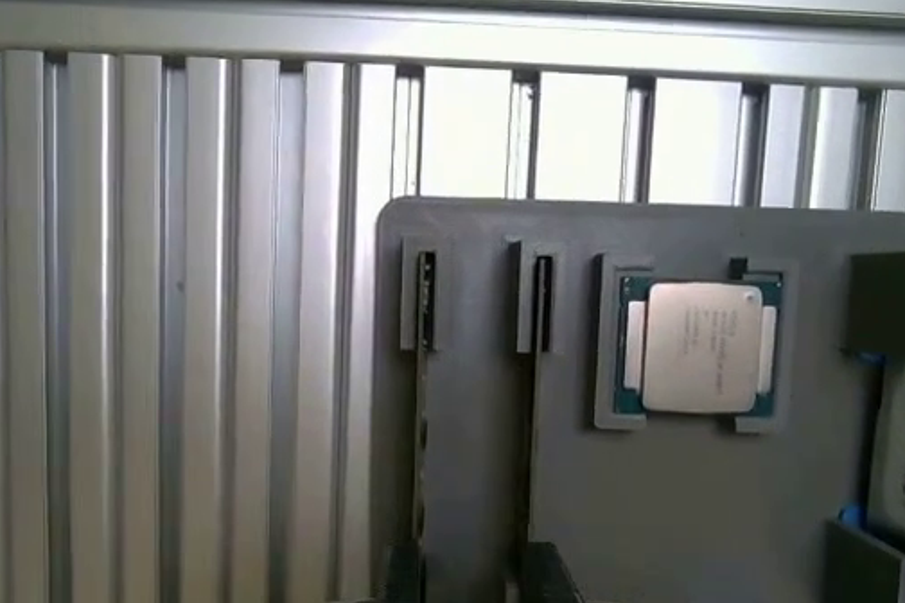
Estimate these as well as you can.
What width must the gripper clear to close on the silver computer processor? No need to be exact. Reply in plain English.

Around 38 mm across.

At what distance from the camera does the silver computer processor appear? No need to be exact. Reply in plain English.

Maybe 227 mm.

